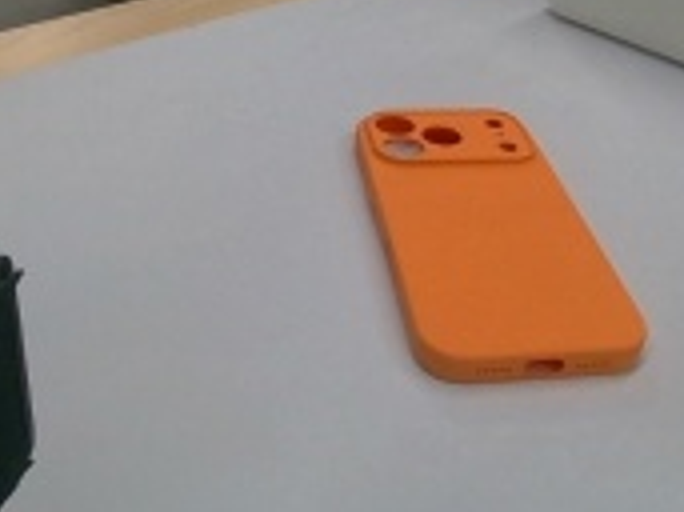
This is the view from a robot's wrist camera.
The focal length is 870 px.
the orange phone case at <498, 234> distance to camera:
0.309 metres
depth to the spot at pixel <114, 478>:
0.229 metres
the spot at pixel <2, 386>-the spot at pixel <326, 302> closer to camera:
the spot at pixel <2, 386>
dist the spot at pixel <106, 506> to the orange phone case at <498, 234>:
0.161 metres
